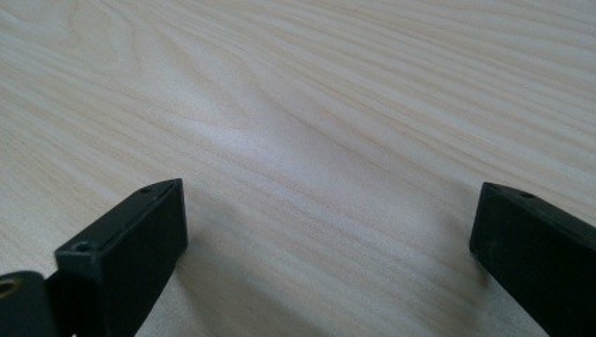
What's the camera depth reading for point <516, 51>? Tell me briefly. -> Close to 138 millimetres.
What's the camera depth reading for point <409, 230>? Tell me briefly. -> Close to 100 millimetres.
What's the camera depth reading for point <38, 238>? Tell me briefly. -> Close to 99 millimetres.
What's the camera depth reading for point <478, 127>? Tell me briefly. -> Close to 119 millimetres.
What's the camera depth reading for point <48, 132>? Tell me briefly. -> Close to 118 millimetres.
